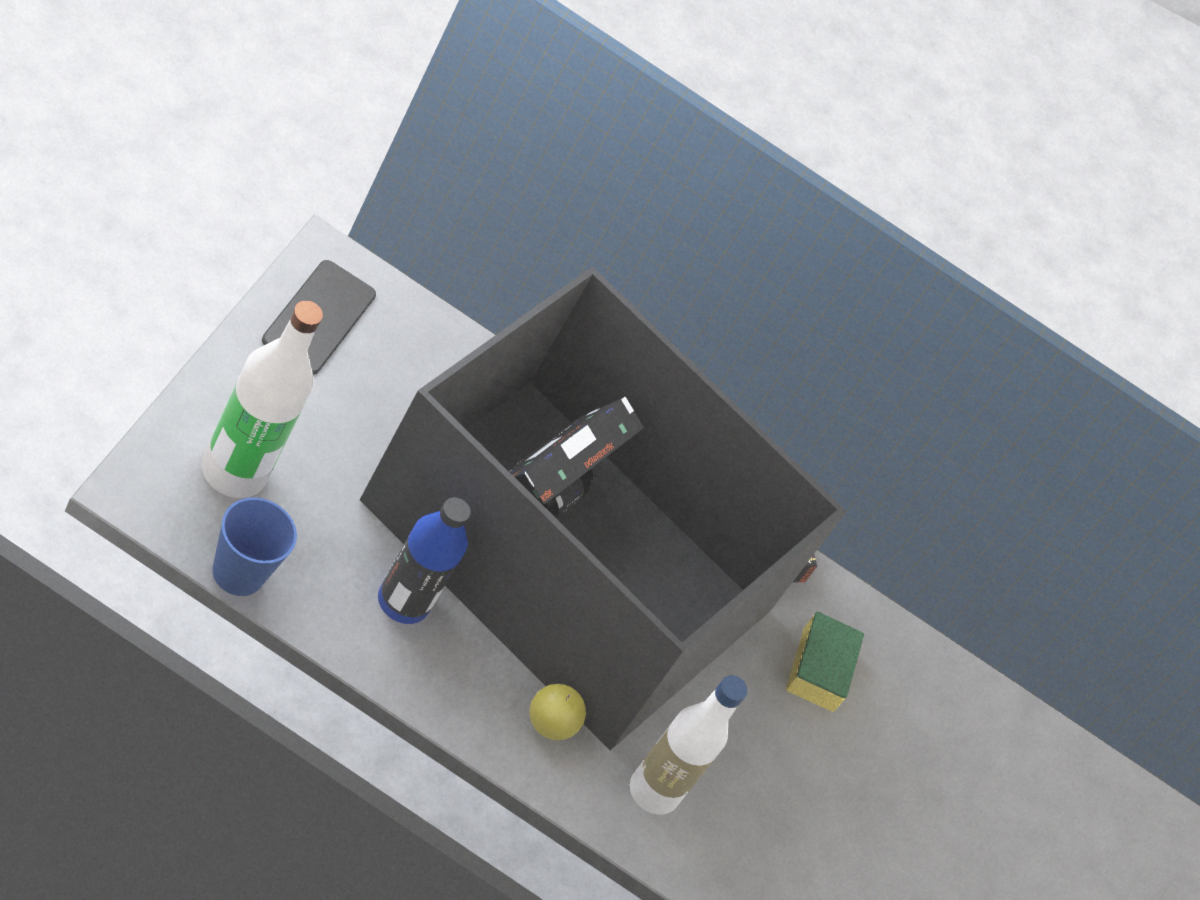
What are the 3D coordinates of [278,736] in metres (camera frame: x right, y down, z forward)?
(-0.320, 0.285, 3.105)

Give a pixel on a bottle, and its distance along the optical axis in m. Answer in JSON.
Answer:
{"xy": [686, 749], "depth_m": 3.304}

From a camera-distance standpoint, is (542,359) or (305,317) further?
(542,359)

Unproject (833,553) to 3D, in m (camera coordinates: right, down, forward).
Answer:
(0.310, 0.137, 4.139)

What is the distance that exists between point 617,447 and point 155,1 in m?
1.88

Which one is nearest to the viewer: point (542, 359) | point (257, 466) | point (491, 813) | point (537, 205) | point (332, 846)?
point (332, 846)

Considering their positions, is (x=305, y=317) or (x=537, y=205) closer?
(x=305, y=317)

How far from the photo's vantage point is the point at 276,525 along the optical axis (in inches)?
132.40

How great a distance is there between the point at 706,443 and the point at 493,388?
0.827 ft

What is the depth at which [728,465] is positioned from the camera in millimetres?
3528

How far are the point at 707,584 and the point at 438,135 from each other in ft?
2.42

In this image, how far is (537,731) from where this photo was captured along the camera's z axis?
3.40 m

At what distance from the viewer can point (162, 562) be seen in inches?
132.71

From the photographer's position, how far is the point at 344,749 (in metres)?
4.41

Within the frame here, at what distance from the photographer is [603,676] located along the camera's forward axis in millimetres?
3375

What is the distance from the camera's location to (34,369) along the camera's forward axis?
15.033 feet

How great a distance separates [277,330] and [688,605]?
1.865 feet

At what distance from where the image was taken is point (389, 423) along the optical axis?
11.740 ft
